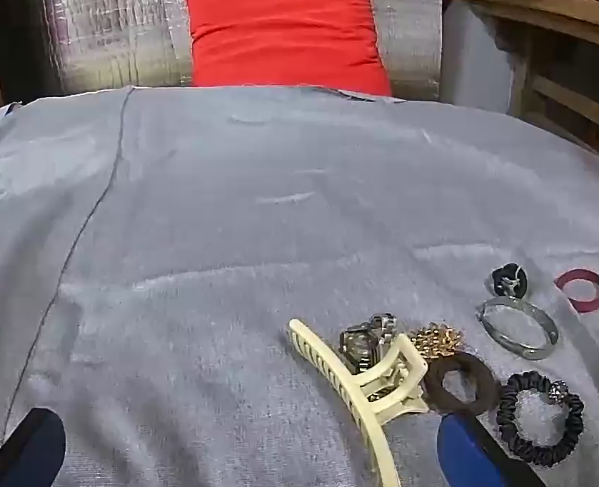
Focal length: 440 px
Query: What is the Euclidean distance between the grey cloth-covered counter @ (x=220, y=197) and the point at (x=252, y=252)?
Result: 11.5 centimeters
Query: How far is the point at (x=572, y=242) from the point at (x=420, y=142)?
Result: 25.2 centimeters
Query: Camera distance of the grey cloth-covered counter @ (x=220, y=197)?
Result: 45.5 centimeters
